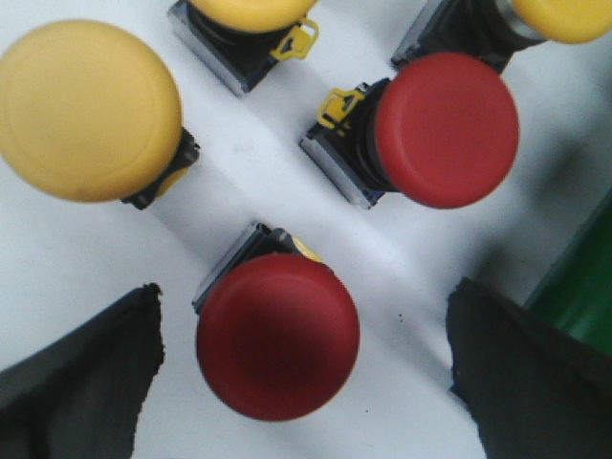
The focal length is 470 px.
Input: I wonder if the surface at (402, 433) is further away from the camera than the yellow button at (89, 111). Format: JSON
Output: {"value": true}
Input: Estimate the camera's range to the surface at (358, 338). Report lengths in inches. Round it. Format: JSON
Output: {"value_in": 5}
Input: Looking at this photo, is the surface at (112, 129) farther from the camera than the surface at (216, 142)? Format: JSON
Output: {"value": false}
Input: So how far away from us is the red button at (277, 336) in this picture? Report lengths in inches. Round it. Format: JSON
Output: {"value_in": 4}
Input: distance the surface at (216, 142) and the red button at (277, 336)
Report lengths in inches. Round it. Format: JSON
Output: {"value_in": 4}
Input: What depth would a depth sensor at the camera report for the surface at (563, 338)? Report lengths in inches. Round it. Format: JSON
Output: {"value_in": 3}
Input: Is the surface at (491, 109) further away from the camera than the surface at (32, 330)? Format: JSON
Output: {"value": false}
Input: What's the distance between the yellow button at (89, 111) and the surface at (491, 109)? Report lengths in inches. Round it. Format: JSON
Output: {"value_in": 4}
